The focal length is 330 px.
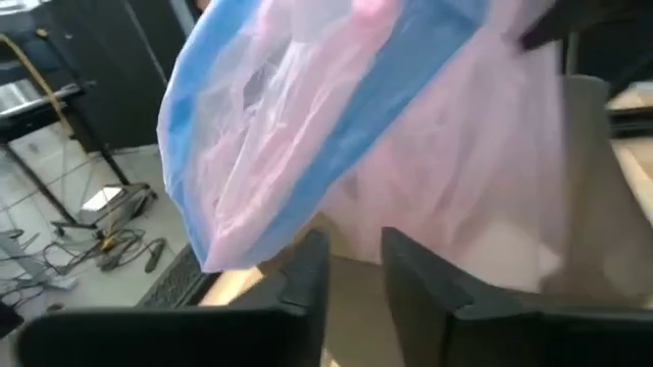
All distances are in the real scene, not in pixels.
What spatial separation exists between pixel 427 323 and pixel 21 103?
293.0cm

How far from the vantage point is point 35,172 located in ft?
7.733

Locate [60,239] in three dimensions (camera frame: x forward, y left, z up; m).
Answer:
(2.461, 2.022, -0.394)

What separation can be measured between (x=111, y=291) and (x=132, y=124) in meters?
2.266

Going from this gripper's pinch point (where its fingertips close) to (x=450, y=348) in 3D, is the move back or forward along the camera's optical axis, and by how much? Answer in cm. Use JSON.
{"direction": "back", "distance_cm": 5.1}

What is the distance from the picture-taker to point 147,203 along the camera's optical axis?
9.040 ft

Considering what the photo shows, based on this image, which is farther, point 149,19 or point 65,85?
point 149,19

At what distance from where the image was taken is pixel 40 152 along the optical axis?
2.488m

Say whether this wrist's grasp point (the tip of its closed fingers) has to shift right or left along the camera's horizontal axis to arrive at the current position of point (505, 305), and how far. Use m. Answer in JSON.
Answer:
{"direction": "right", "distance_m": 0.021}

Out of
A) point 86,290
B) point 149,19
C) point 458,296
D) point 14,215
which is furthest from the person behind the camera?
point 149,19

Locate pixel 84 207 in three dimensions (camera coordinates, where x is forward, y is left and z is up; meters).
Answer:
(2.579, 1.932, -0.163)

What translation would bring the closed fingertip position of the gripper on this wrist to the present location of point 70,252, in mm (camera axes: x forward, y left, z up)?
(2199, 1834, -445)

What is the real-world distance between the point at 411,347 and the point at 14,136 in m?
2.936

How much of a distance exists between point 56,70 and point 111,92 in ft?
4.218

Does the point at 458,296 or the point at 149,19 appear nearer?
the point at 458,296

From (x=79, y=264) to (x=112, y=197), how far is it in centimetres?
60.6

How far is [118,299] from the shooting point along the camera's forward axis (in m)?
1.819

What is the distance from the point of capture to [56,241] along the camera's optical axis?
2.405 m

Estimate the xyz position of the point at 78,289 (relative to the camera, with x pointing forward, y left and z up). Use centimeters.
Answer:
(200.0, 153.7, -62.7)

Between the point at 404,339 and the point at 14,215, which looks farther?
the point at 14,215

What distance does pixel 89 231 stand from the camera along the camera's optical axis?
8.006 feet

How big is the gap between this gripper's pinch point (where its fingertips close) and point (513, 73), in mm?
108

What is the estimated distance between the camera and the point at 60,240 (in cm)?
244.8

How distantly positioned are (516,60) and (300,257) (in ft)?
0.441

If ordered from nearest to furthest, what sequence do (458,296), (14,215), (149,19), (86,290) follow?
(458,296), (86,290), (14,215), (149,19)

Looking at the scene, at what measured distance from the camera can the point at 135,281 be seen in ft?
6.267

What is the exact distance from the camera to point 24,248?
215.0 centimetres
